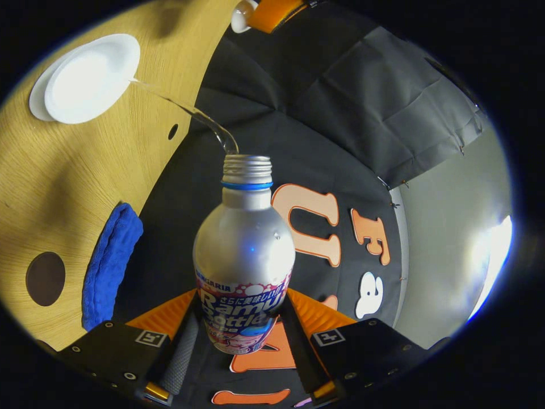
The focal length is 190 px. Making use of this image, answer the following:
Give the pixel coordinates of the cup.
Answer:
(92, 78)

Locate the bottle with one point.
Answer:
(244, 255)

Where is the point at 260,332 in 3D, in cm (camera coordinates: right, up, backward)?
(-0.3, -10.7, -10.5)

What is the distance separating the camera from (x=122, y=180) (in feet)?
0.846

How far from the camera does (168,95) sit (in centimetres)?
28.9

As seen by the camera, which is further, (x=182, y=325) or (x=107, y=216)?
(x=107, y=216)

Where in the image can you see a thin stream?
(183, 108)

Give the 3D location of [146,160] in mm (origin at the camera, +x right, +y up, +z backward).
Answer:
(-286, 121, -338)

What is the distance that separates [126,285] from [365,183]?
43.87 inches

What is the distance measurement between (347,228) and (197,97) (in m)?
0.811

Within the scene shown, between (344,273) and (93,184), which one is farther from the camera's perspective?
(344,273)

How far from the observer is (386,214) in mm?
1016

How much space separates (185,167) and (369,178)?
949mm

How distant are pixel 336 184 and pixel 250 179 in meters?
0.734

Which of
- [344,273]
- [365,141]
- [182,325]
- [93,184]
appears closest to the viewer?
[182,325]

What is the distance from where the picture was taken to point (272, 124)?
2.177ft

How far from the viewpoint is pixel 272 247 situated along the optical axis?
3.48 inches

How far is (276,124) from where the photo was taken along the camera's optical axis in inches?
26.34

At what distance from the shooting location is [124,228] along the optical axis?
10.19 inches

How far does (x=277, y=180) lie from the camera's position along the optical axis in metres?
0.596
